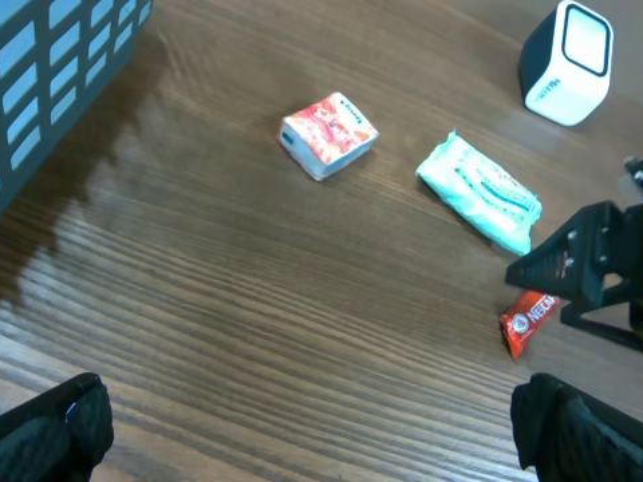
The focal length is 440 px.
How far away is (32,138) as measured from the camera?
234 millimetres

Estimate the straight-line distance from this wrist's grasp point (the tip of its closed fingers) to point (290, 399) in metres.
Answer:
0.186

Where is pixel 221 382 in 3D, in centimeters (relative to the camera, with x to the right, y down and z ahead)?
(-6.0, 8.4, 25.8)

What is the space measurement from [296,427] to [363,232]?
0.520ft

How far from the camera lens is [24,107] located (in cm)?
20.4

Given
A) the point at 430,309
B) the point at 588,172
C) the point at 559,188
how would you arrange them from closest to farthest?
the point at 430,309 → the point at 559,188 → the point at 588,172

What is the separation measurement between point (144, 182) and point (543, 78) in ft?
1.527

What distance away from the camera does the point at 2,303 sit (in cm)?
23.4

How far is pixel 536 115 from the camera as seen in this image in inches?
21.49

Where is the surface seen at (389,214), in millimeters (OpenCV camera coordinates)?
(58, -22, 373)

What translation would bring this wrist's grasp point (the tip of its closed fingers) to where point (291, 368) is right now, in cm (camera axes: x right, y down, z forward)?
(-1.8, 4.8, 18.3)

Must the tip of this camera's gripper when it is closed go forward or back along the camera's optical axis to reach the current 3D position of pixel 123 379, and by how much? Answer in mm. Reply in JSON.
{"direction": "forward", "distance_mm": 144}

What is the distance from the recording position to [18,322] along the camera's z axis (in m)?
0.233

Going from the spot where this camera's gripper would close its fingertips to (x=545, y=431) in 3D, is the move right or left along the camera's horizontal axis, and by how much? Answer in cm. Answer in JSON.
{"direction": "right", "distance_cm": 4.7}

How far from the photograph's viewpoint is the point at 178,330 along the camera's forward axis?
0.263 meters

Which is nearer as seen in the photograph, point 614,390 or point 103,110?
point 103,110

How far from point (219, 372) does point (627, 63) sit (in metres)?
0.720

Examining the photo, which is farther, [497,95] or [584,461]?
[497,95]

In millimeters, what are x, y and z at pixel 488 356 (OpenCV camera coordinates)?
(131, 91, 341)

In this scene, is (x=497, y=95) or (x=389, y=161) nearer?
(x=389, y=161)

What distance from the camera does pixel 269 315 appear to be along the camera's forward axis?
289 mm

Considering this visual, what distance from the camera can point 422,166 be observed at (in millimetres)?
387

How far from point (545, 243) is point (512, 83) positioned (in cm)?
33.5

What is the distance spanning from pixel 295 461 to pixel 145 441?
85 millimetres

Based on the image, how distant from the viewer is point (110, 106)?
0.320m

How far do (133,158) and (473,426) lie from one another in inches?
12.10

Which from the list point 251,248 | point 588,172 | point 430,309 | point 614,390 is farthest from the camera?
point 588,172
